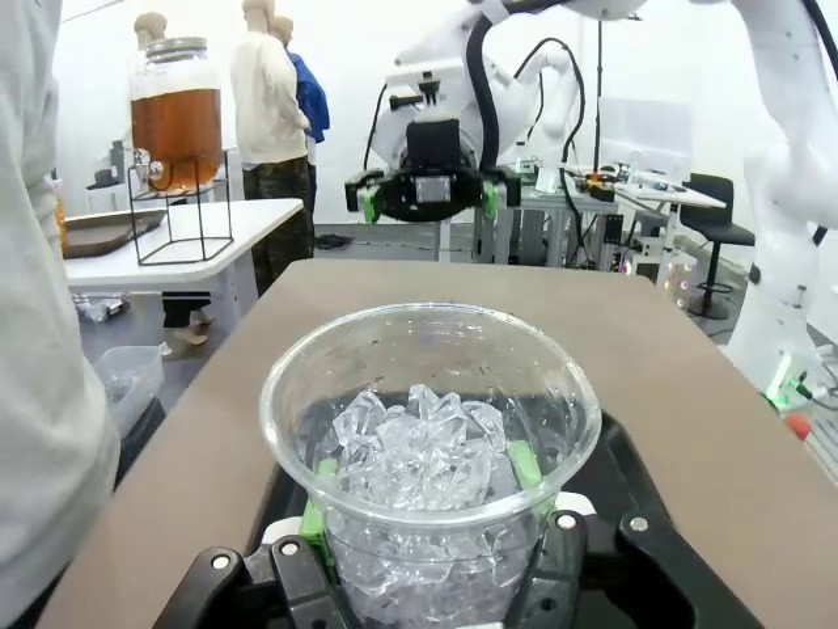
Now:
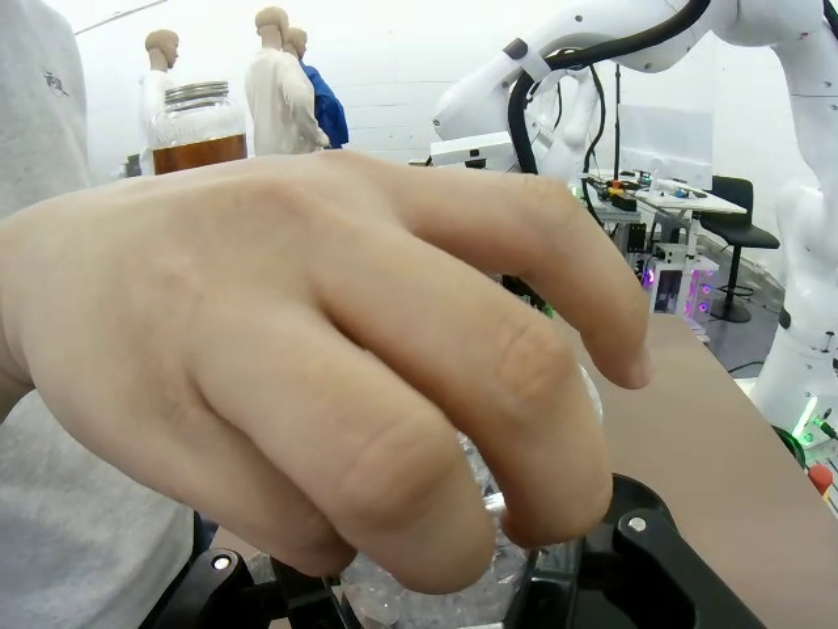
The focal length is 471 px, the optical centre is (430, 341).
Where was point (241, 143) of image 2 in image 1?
[216, 99]
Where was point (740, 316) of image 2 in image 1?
[718, 313]
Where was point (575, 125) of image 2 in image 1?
[555, 113]
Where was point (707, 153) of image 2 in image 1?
[686, 146]
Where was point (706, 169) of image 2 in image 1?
[684, 161]
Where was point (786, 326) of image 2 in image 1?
[756, 282]
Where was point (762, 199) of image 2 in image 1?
[743, 199]
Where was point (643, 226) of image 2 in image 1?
[620, 217]
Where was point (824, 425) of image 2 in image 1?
[800, 387]
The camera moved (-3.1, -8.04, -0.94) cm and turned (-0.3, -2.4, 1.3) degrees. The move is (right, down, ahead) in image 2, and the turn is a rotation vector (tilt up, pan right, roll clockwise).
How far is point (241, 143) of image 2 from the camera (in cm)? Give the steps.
In image 1: (216, 99)
Lens distortion: too large to triangulate
Depth by eye ≈ 67.4 cm
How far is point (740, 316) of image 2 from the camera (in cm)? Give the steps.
In image 1: (718, 313)
Lens distortion: too large to triangulate
Depth by eye ≈ 265.7 cm
